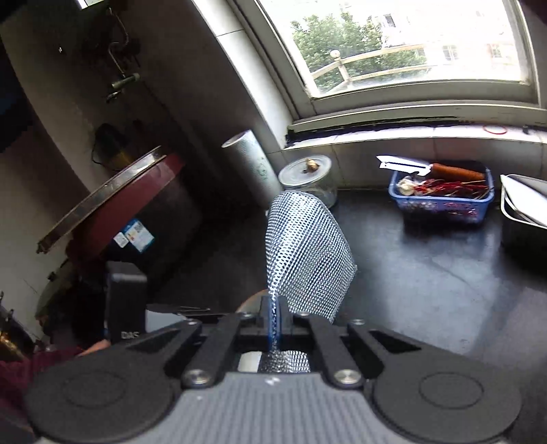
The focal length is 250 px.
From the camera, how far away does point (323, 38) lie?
0.39 meters

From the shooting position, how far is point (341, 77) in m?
0.45

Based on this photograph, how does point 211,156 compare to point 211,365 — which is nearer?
point 211,365

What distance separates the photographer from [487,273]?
0.23 metres

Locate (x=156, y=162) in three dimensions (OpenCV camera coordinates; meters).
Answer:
(-0.242, -0.167, 0.496)

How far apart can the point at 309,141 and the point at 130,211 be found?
391 mm

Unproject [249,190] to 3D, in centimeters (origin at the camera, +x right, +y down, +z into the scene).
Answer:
(-4.9, -12.4, 62.5)

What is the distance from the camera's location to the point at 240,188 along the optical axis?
645 millimetres

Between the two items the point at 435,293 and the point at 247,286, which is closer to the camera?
the point at 435,293

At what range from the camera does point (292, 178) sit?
17.93 inches

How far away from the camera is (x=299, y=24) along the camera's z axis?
38.9 cm

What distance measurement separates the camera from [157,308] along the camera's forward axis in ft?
0.87

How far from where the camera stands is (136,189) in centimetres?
46.5

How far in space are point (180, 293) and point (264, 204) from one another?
274mm

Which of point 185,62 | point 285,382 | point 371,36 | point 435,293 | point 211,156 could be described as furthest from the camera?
point 211,156

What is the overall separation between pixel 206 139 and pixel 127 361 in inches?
25.39

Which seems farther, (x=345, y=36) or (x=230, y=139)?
(x=230, y=139)

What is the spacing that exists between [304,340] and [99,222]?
0.48 meters

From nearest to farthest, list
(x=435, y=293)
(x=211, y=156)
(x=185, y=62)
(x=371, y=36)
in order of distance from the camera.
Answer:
1. (x=435, y=293)
2. (x=371, y=36)
3. (x=185, y=62)
4. (x=211, y=156)

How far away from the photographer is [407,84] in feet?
1.16

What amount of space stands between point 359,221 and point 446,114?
0.25m

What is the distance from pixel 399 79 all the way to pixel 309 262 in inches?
17.71

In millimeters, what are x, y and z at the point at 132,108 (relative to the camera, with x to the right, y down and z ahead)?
(-413, -402, 621)
